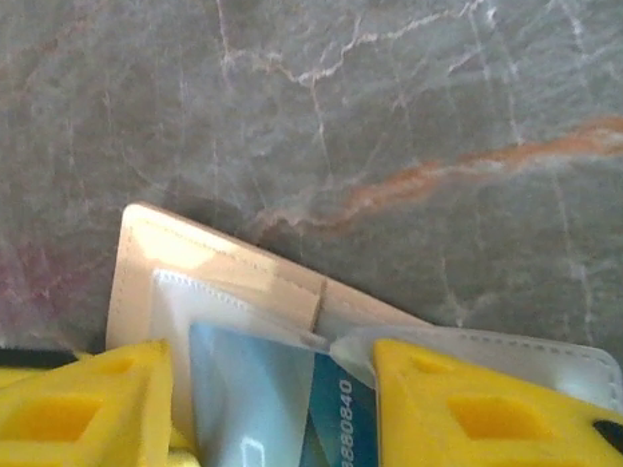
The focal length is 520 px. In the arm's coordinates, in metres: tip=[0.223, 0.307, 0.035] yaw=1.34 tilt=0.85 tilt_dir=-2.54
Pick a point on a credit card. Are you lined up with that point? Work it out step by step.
Credit card: pixel (264, 414)
Going straight down, the gripper lands at: (310, 351)
Offset right in the image ≈ -0.011 m
Offset up in the image ≈ -0.015 m
Image right, in the arm's axes = (cos(yaw), sin(yaw)) = (cos(1.34), sin(1.34)) = (0.229, 0.973)
Image up, in the arm's axes = (-sin(yaw), cos(yaw)) = (-0.973, 0.229)
Move = offset right · image right + offset up · image up = -0.011 · (0.229, 0.973) + (-0.015) · (-0.973, 0.229) = (0.012, -0.014) m
Target = tip + move = (0.223, 0.307) + (0.012, -0.014) = (0.235, 0.293) m
Length of the move = √(0.012² + (-0.014)²) = 0.018 m
Lined up (within 0.02 m)? 0.018 < 0.02, so yes
